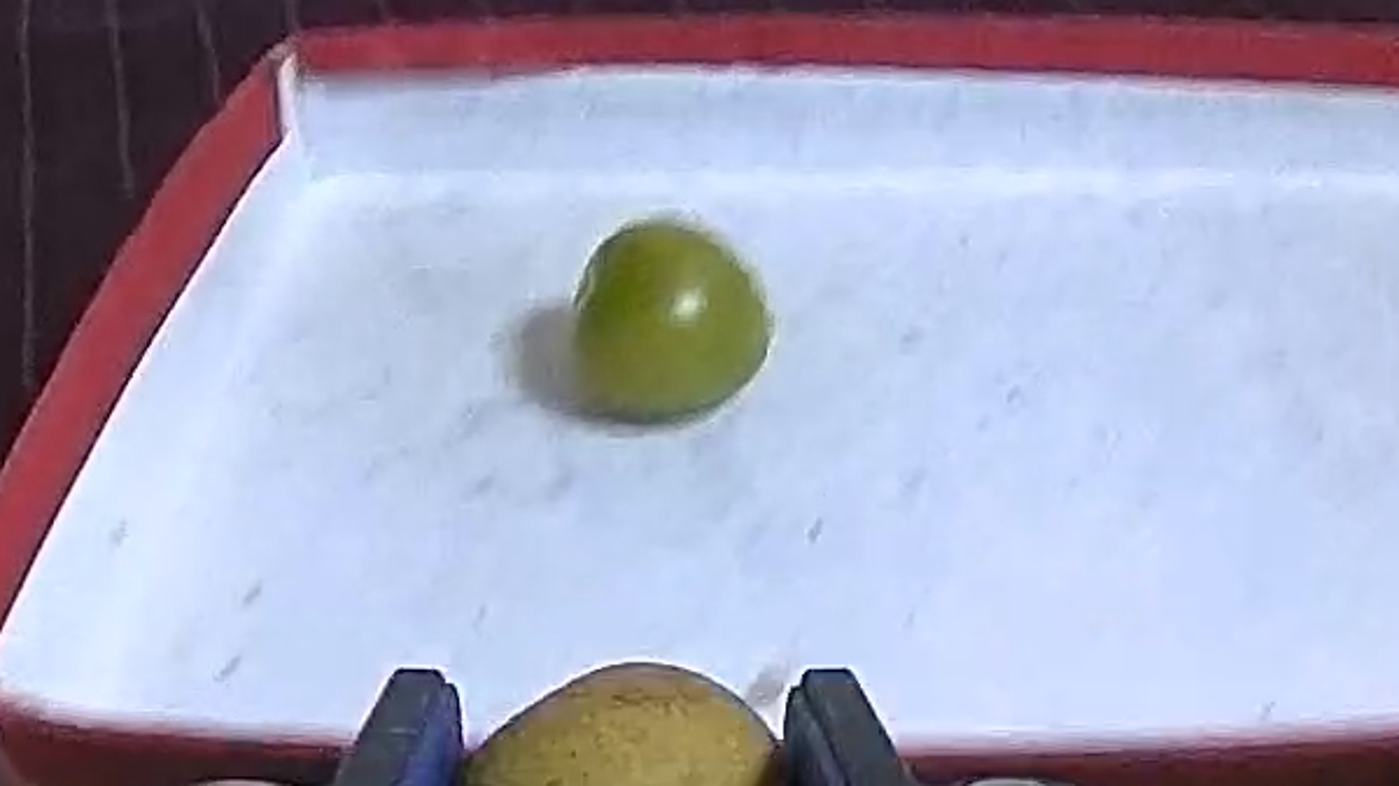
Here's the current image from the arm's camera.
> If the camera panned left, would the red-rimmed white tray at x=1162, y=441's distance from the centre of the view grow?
Yes.
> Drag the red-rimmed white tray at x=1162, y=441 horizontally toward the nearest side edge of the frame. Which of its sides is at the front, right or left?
Right.
